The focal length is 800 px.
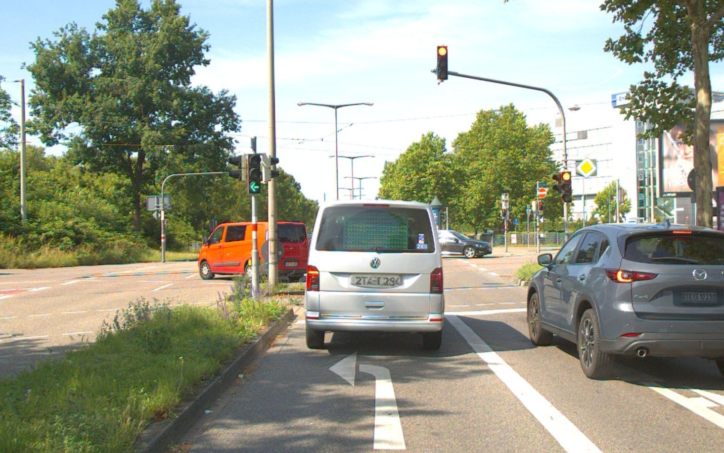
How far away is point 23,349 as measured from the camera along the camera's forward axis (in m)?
11.5

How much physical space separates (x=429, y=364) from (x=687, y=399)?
10.1 feet

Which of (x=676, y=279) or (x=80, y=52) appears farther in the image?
(x=80, y=52)

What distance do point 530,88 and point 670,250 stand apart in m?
12.4

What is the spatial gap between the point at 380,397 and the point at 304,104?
49643 millimetres

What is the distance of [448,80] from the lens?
66.2ft

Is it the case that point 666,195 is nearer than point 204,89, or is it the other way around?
point 666,195

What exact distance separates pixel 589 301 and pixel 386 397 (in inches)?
115

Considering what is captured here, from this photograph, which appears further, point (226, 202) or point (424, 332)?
point (226, 202)

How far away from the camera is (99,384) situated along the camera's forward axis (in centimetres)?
661

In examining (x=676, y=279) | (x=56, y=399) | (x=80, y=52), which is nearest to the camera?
(x=56, y=399)

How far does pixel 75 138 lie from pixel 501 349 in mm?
56587

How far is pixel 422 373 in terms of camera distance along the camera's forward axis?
903 centimetres

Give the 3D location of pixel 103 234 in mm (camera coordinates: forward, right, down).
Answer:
(51394, -16467, 479)

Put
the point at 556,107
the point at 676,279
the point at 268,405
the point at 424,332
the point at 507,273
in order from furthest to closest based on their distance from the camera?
the point at 507,273 → the point at 556,107 → the point at 424,332 → the point at 676,279 → the point at 268,405

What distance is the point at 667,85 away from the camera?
16032 mm

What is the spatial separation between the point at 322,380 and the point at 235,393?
1.08 metres

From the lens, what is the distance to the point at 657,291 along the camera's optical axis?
7951 millimetres

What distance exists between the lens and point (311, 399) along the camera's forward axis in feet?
24.4

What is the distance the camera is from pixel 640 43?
1570 cm

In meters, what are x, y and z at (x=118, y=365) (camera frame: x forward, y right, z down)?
(7.83, -2.36, 1.28)

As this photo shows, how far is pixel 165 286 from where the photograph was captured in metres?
25.8

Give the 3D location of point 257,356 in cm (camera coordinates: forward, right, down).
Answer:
(1003, -130, 155)
